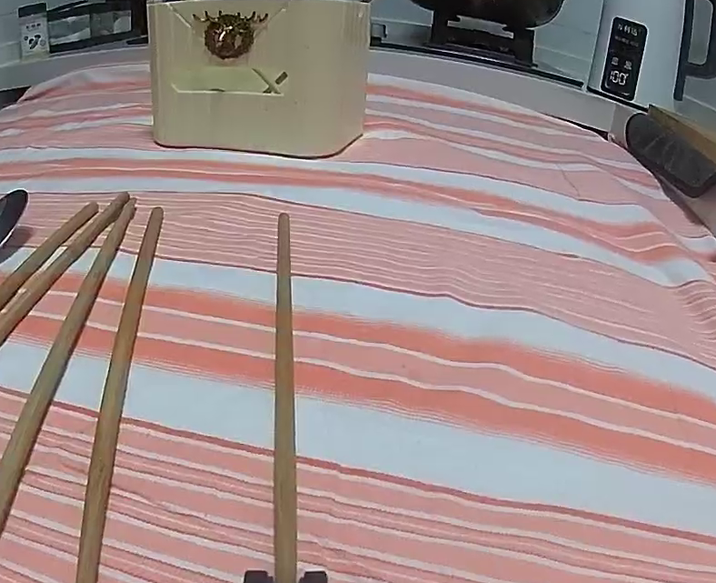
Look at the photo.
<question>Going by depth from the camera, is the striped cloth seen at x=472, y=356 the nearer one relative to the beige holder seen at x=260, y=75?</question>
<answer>Yep</answer>
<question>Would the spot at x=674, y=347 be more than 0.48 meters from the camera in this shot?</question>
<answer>Nope</answer>
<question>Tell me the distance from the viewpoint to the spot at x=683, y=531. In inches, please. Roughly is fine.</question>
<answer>6 inches</answer>
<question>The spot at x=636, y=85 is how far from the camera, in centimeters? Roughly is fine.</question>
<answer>68 centimeters</answer>
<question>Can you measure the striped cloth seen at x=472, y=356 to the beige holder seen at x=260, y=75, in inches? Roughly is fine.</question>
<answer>11 inches</answer>
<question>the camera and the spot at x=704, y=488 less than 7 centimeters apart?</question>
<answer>Nope</answer>
